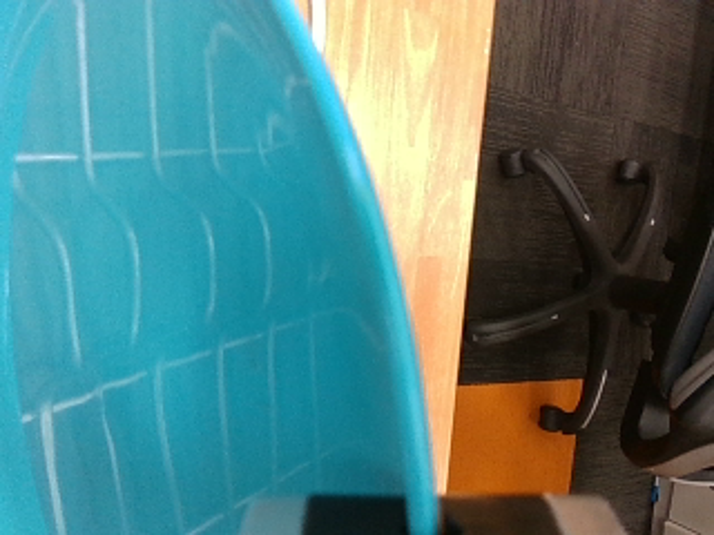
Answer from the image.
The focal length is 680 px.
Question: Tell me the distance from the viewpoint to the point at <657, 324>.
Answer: 3.6ft

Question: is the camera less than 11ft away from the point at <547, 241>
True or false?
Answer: True

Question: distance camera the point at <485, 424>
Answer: 4.6ft

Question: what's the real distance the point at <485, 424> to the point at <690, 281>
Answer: 1.8ft

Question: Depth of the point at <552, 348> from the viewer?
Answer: 4.9ft

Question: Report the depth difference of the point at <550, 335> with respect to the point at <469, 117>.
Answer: 3.6ft

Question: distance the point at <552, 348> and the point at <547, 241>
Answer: 0.8ft

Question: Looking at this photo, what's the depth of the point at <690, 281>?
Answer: 3.4ft

